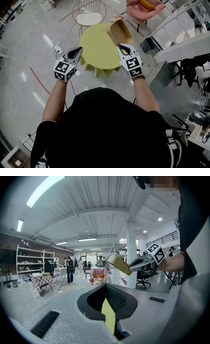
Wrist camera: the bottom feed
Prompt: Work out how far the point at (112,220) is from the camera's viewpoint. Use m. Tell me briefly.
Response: 1.79 m.

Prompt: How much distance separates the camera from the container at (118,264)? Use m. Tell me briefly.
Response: Estimated at 0.25 m.

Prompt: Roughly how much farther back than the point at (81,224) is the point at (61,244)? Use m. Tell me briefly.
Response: Roughly 1.81 m.

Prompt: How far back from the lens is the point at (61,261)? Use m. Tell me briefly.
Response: Looks like 4.18 m.

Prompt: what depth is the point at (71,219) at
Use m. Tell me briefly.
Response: Approximately 1.49 m.

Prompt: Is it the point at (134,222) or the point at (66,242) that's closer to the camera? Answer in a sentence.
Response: It's the point at (66,242).

